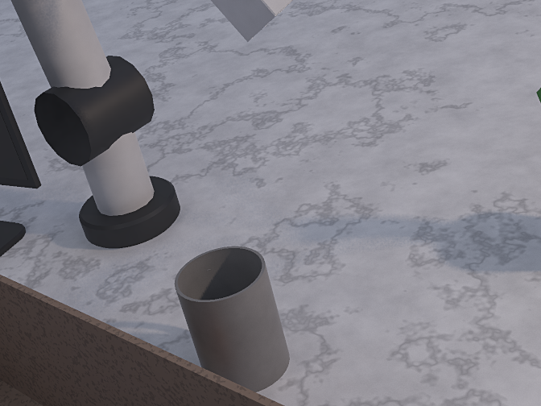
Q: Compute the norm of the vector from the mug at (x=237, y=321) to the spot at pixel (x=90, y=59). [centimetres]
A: 41.1
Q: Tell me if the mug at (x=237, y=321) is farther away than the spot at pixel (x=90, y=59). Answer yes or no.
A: No.
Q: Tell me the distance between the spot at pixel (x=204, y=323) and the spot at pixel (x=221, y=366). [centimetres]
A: 5.2
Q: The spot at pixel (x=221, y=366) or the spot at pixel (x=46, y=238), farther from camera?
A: spot at pixel (x=46, y=238)
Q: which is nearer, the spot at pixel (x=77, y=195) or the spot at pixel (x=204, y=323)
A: spot at pixel (x=204, y=323)
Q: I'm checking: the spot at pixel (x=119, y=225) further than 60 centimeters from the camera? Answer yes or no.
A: Yes.
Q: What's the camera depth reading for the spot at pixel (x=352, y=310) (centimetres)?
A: 90.6
